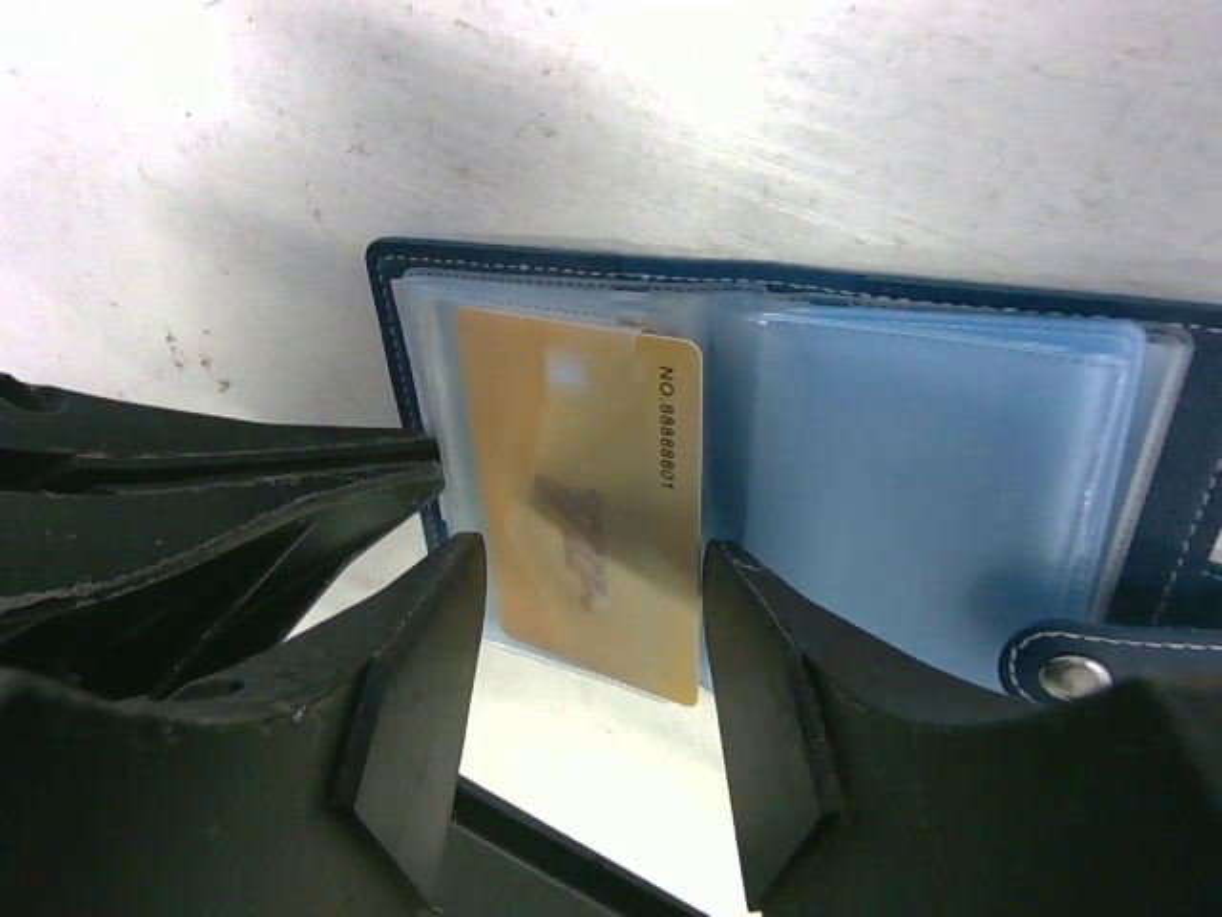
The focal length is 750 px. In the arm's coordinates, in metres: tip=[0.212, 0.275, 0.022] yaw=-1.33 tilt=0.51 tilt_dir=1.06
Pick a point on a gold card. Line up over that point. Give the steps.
Gold card: at (583, 411)
Where the gripper would land: (608, 527)
Gap right in the image ≈ -0.006 m
Gap up in the image ≈ 0.025 m
Image right, in the arm's axes = (cos(yaw), sin(yaw)) = (cos(-1.33), sin(-1.33)) = (0.238, -0.971)
Image up, in the arm's axes = (-sin(yaw), cos(yaw)) = (0.971, 0.238)
Move = gap right × image right + gap up × image up = -0.006 × (0.238, -0.971) + 0.025 × (0.971, 0.238) = (0.023, 0.012) m
Target = tip + move = (0.212, 0.275) + (0.023, 0.012) = (0.235, 0.287) m
Length of the move = √(0.023² + 0.012²) = 0.026 m
Lined up before the move (within 0.02 m)? 0.026 ≥ 0.02, so no
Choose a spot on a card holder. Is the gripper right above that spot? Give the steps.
Card holder: at (1169, 526)
Where the gripper would land: (608, 527)
Gap right in the image ≈ 0.093 m
Gap up in the image ≈ 0.023 m
Image right, in the arm's axes = (cos(yaw), sin(yaw)) = (cos(-1.33), sin(-1.33)) = (0.238, -0.971)
Image up, in the arm's axes = (-sin(yaw), cos(yaw)) = (0.971, 0.238)
Move = gap right × image right + gap up × image up = 0.093 × (0.238, -0.971) + 0.023 × (0.971, 0.238) = (0.044, -0.085) m
Target = tip + move = (0.212, 0.275) + (0.044, -0.085) = (0.256, 0.190) m
Length of the move = √(0.044² + (-0.085)²) = 0.096 m
Lined up (within 0.02 m)? 0.096 ≥ 0.02, so no
